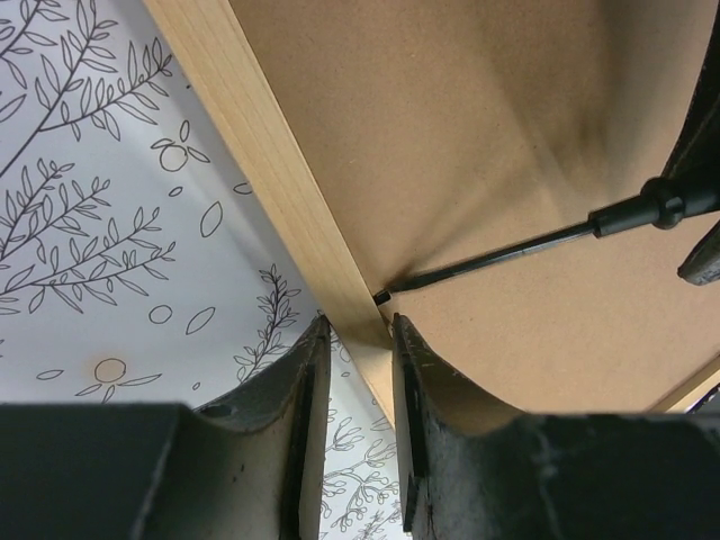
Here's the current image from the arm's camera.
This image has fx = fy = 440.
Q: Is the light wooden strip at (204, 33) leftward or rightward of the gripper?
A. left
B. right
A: A
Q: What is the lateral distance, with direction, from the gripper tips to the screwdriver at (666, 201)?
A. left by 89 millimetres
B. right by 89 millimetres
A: B
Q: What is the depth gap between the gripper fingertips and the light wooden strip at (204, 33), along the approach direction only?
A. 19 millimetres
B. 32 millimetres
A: A
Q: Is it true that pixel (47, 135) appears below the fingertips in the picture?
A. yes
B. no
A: B
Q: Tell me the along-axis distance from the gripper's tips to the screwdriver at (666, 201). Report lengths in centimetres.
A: 1.5 centimetres.
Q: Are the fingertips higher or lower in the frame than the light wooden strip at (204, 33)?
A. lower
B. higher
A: A
